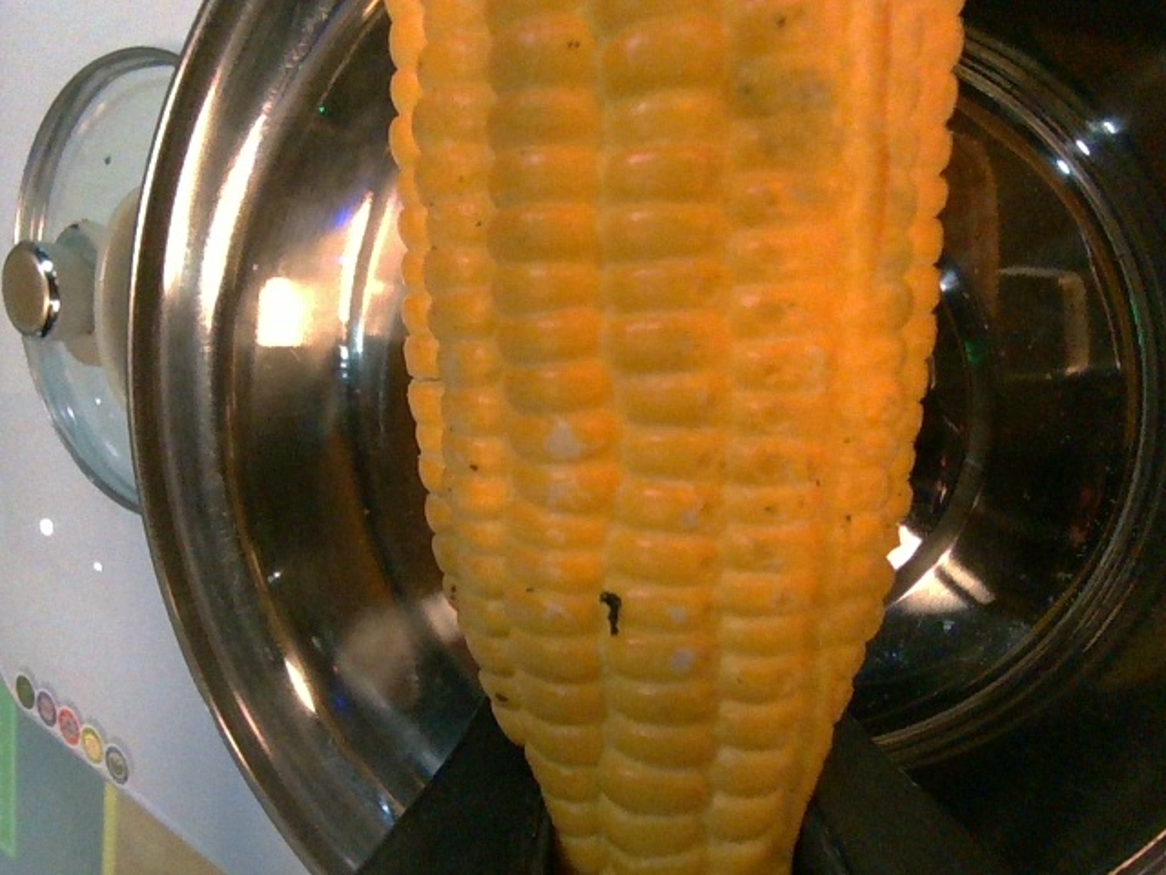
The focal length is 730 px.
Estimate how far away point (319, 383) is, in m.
0.183
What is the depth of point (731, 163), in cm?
5.5
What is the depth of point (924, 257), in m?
0.062
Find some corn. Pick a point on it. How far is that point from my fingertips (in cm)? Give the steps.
Where the fingertips would meet: pixel (640, 609), depth ≈ 10.0 cm
Corn: pixel (675, 201), depth ≈ 5.5 cm
Ahead = object depth - fingertip depth = 5.5 - 10.0 = -4.5 cm
Right of the fingertips ≈ -0.1 cm
Down from the fingertips ≈ -4.1 cm
Straight-line distance = √(ahead² + right² + down²) = √((-4.5)² + (-0.1)² + (-4.1)²) = 6.1 cm
